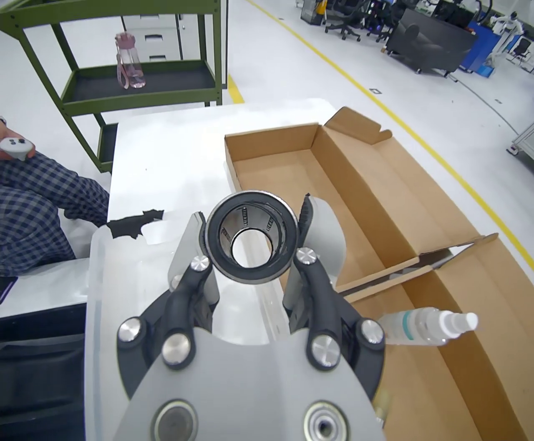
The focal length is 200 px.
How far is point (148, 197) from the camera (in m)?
0.381
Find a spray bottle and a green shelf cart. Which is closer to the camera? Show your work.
Spray bottle: pixel (426, 324), depth ≈ 19.3 cm
Green shelf cart: pixel (161, 97), depth ≈ 83.0 cm
Depths: 19.3 < 83.0
Closer to the camera: spray bottle
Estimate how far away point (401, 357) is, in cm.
25.9
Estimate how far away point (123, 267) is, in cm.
30.5
